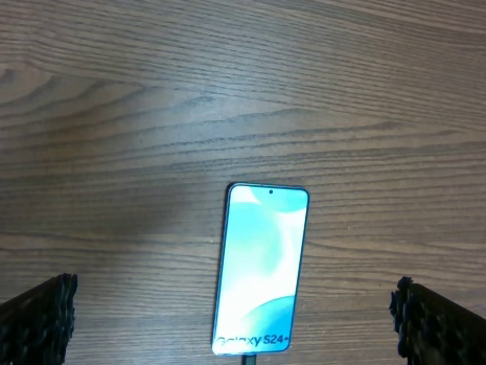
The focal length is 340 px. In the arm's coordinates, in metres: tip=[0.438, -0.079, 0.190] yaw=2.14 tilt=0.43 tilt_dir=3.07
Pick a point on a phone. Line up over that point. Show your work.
Phone: at (265, 208)
Spot straight below the gripper: (174, 192)
Error right in the picture ~ 0.079 m
Error up in the picture ~ -0.016 m
Picture right, in the arm's axes = (cos(yaw), sin(yaw)) = (cos(2.14), sin(2.14)) = (-0.539, 0.842)
Picture up, in the arm's axes = (-sin(yaw), cos(yaw)) = (-0.842, -0.539)
Move = error right * picture right + error up * picture up = 0.079 * (-0.539, 0.842) + (-0.016) * (-0.842, -0.539) = (-0.029, 0.075) m
Goal = tip + move = (0.438, -0.079) + (-0.029, 0.075) = (0.409, -0.004) m
Distance to move = sqrt((-0.029)**2 + 0.075**2) = 0.080 m
Already lined up (within 0.02 m)? 0.080 >= 0.02, so no
